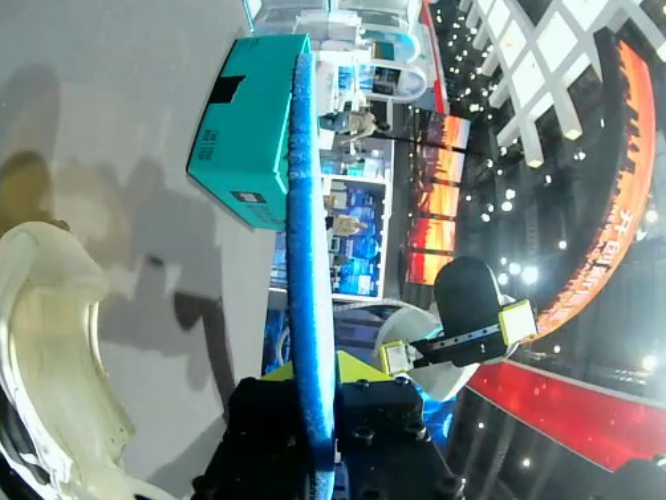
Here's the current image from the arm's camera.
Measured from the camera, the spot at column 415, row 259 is 619 cm away.
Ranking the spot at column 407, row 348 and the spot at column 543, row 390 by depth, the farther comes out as the spot at column 543, row 390.
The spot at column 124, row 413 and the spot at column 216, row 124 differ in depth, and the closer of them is the spot at column 124, row 413.
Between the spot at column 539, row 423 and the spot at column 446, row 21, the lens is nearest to the spot at column 539, row 423.
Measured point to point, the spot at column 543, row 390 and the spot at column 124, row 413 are 458 cm apart.
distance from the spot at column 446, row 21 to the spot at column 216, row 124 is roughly 922 cm
